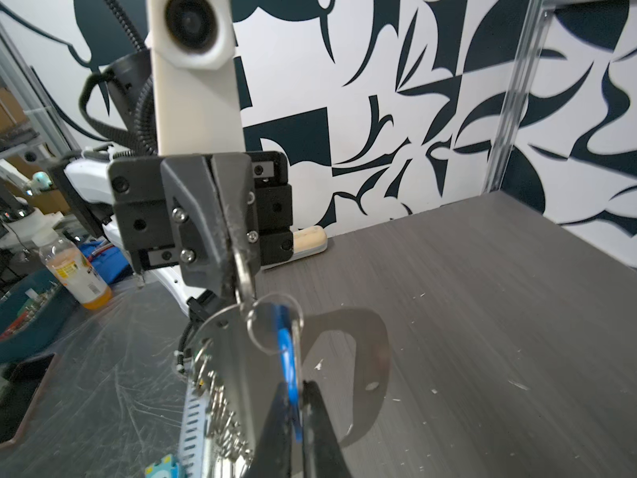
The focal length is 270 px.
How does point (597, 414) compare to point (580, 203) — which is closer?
point (597, 414)

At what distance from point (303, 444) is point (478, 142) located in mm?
881

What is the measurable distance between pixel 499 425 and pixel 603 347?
8.62 inches

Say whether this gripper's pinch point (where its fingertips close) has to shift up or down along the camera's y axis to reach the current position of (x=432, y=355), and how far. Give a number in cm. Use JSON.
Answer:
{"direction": "down", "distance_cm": 12.9}

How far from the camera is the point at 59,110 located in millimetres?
487

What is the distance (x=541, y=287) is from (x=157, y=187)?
0.652 m

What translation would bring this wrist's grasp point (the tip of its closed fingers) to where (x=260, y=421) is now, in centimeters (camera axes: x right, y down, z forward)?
(-1.7, 2.3, 2.0)

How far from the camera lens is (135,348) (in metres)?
0.515

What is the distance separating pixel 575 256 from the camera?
586 millimetres

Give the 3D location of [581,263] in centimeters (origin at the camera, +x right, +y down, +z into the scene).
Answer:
(51.7, 4.6, 57.3)

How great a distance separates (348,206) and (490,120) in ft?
1.387

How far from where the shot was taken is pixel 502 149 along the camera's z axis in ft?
2.541

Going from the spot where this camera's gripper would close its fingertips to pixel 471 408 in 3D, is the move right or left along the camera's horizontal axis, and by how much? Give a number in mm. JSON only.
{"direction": "right", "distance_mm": 222}

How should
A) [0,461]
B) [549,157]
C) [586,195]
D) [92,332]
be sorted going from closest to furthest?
1. [0,461]
2. [92,332]
3. [586,195]
4. [549,157]

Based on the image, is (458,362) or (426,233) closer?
(458,362)

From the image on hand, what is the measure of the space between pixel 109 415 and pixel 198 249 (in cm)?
48.6

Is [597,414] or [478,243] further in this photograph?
[478,243]

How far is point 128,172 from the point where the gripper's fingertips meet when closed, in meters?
0.125

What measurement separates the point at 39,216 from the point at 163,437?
103.5 centimetres

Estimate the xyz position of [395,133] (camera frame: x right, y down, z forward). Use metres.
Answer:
(0.189, -0.249, 0.696)

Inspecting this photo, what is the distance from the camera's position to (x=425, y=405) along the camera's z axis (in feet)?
1.307

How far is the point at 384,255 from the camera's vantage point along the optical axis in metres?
0.648

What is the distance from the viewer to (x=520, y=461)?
1.131 ft

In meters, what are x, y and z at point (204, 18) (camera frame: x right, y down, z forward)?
(-0.050, -0.090, 0.114)

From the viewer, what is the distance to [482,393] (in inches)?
15.95

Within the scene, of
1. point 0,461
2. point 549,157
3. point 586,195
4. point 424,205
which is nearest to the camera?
point 0,461

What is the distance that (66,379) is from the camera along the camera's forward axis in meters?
0.475
